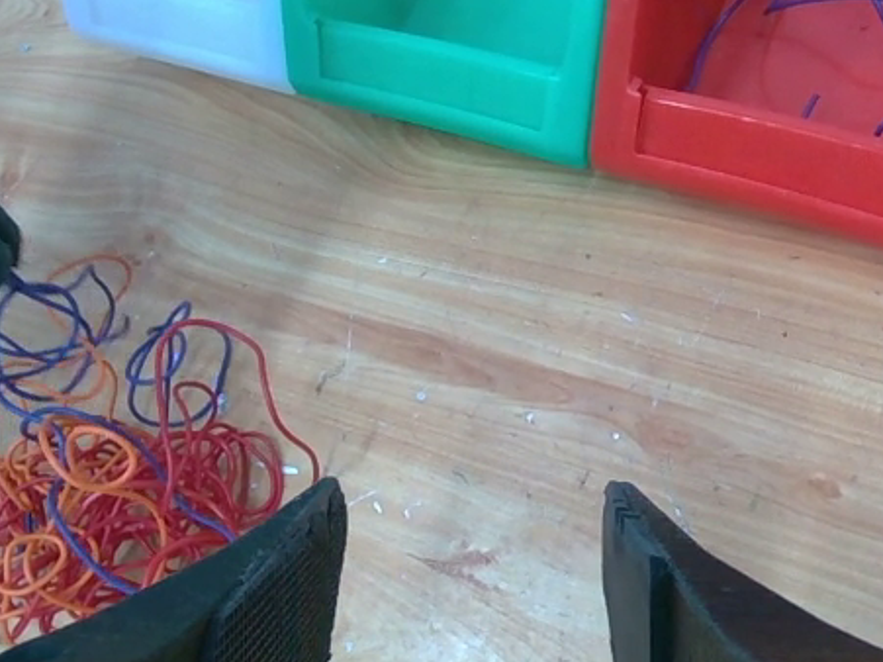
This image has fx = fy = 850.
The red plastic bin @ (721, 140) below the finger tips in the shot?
No.

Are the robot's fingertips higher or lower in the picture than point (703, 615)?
In the picture, the robot's fingertips appear higher than point (703, 615).

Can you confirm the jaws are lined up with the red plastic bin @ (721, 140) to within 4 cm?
No

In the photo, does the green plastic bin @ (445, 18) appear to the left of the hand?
Yes

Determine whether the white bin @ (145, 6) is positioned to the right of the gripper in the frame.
No

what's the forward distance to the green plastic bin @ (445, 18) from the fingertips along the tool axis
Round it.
In the gripper's forward direction, the gap from the tips to the green plastic bin @ (445, 18) measures 25 cm.

